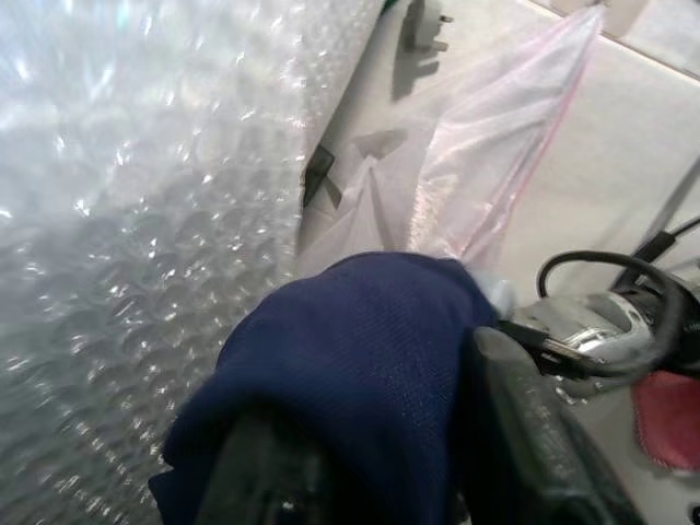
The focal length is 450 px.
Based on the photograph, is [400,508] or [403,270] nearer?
[400,508]

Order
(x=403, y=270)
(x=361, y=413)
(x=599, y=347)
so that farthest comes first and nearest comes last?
(x=599, y=347) → (x=403, y=270) → (x=361, y=413)

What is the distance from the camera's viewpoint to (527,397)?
66mm

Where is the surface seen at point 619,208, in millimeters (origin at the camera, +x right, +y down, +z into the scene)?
(256, -51, 427)

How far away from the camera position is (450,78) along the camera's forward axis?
41.5 cm

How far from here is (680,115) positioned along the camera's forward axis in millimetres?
397

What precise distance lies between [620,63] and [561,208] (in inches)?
5.27

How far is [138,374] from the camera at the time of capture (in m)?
0.108

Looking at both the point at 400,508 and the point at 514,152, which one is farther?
the point at 514,152

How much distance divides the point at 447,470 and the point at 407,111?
414 mm

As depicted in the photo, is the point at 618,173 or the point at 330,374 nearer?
the point at 330,374

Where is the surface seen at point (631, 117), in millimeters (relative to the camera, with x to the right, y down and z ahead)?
(253, -131, 403)

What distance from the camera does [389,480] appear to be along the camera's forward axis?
2.44 inches

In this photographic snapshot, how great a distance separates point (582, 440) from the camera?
63 mm

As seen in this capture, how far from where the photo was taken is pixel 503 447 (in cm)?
6.4

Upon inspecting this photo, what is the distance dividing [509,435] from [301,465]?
0.030m

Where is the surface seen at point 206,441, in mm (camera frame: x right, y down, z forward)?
(-22, 27, 67)

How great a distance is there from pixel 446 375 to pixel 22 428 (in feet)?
0.278

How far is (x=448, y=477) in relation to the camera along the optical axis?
0.068 meters

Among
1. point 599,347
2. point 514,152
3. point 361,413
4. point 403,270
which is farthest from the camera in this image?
point 514,152

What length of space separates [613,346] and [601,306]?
0.033 m

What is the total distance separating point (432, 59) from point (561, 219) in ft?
0.652

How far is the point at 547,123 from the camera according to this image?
387 millimetres
